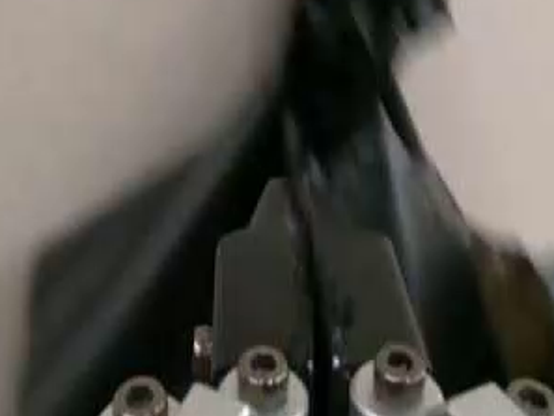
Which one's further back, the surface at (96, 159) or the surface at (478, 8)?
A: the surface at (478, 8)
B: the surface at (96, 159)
A: the surface at (478, 8)
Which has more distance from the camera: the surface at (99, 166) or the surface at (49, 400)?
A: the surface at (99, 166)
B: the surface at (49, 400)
A: the surface at (99, 166)
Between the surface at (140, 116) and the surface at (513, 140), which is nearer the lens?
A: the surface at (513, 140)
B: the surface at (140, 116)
B: the surface at (140, 116)
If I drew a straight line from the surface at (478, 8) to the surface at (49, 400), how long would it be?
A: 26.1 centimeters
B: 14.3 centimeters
A: 26.1 centimeters
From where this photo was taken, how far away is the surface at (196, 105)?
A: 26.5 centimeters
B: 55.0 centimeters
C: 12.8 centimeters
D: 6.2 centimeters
A: 26.5 centimeters
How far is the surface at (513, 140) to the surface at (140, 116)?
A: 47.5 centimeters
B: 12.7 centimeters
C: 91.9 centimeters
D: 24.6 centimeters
D: 24.6 centimeters
